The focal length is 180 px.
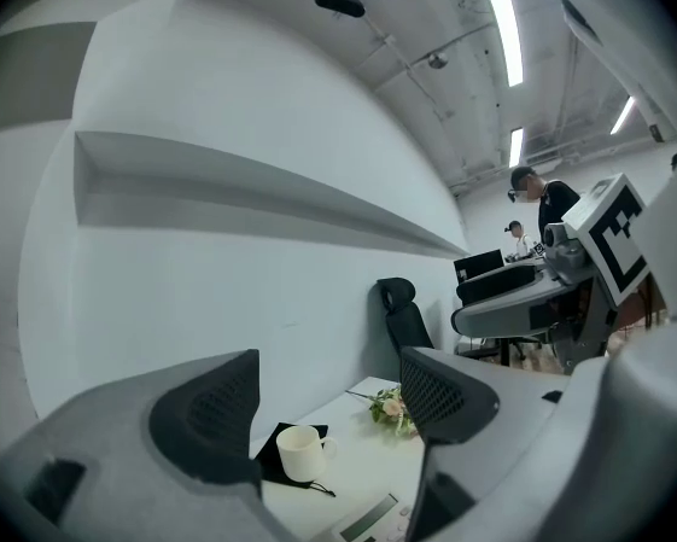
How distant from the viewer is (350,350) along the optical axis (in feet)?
2.426

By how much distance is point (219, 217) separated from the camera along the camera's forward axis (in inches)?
18.21

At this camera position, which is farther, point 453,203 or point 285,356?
point 453,203

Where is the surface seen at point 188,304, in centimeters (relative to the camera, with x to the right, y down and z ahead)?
(-37.3, 9.0, 37.6)

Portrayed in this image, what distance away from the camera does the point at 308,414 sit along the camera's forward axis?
534 millimetres

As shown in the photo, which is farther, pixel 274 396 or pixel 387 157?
pixel 387 157

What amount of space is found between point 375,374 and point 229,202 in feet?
3.117

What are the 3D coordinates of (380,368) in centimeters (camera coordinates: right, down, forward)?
(21.6, 49.6, 86.3)

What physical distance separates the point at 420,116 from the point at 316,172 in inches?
101.00

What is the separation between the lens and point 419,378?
7.0cm

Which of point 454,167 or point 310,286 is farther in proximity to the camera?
point 454,167

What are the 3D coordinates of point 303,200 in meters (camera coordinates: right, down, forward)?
(-0.134, -0.271, 0.668)

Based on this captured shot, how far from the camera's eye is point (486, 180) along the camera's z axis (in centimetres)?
351.9

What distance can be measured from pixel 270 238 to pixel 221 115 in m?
0.399

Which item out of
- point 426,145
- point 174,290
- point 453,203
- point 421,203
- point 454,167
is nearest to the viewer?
point 174,290

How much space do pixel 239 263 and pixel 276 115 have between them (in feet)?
1.674

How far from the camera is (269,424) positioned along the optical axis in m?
0.439

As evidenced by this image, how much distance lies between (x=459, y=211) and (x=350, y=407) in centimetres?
501.7

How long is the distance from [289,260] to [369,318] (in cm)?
49.0

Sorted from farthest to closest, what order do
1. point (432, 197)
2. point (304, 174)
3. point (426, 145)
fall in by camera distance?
point (426, 145) → point (432, 197) → point (304, 174)

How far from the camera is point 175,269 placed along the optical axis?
0.364m

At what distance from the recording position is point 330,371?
2.111ft

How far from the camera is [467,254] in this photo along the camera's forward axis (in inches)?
133.82
